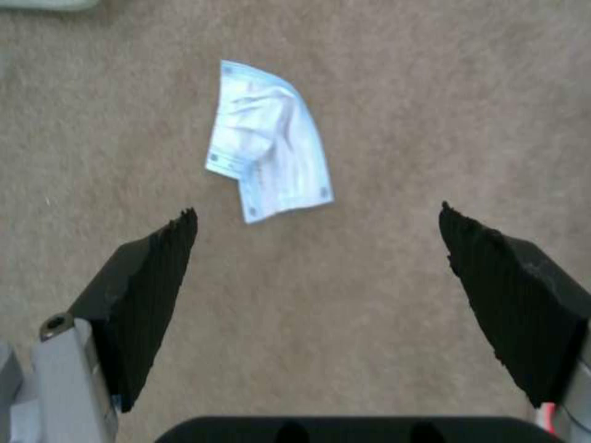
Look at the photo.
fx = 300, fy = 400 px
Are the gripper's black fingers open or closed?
The gripper's fingers are open, with a wide gap between them.
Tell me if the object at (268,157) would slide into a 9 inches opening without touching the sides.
Yes
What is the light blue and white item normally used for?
Covering the nose and mouth
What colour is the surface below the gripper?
Brown or beige
